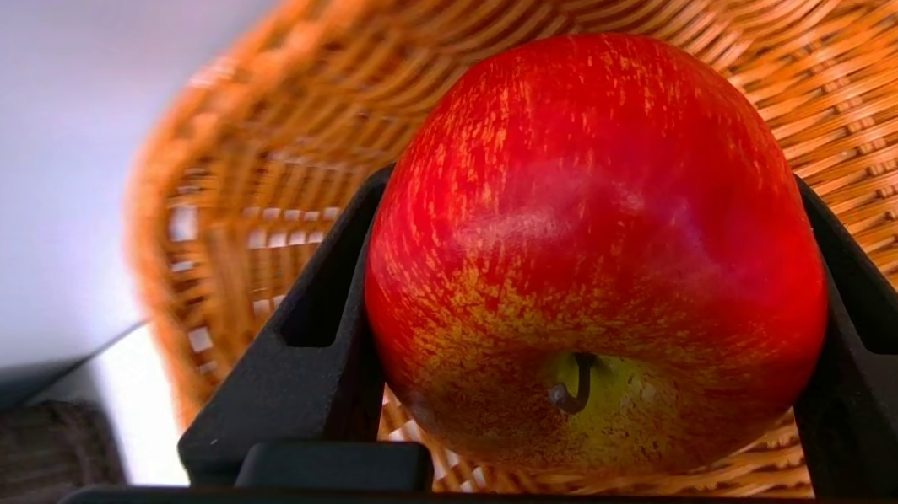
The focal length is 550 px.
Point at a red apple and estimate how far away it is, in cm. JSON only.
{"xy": [593, 262], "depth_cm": 6.3}
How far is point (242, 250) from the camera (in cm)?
15.0
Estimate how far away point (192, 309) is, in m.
0.137
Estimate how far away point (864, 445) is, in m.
0.069
